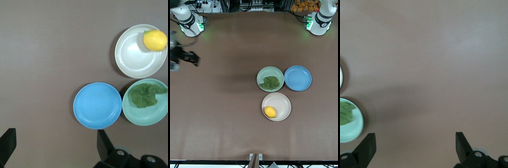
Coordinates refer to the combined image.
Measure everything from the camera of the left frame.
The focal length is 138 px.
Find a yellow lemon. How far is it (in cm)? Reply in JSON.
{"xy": [155, 40], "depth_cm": 47.4}
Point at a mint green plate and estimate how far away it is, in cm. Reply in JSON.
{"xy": [151, 116], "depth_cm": 57.8}
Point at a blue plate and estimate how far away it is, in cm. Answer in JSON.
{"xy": [97, 105], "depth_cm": 57.5}
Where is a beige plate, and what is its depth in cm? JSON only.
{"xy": [135, 56], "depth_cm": 53.5}
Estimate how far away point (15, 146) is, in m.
0.146
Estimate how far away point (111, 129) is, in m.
0.600
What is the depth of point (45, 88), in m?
0.570
